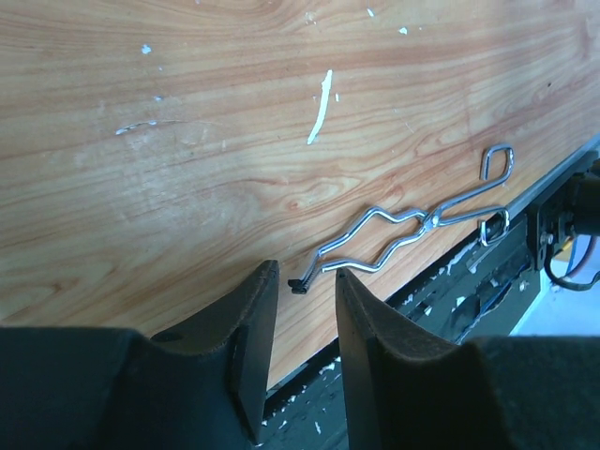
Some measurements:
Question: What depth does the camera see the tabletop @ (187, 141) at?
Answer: ~12.3cm

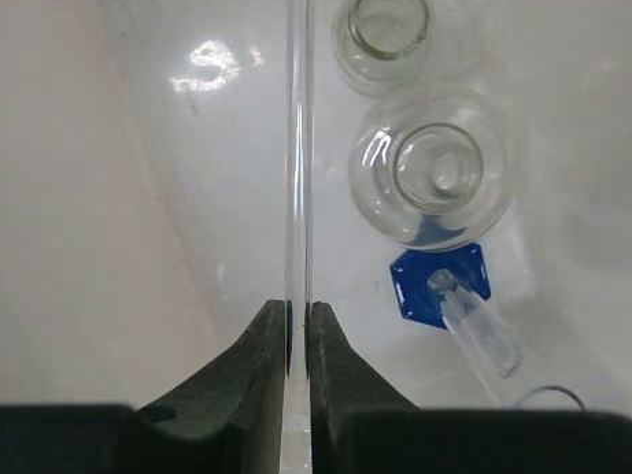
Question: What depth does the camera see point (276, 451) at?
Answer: ~9.9cm

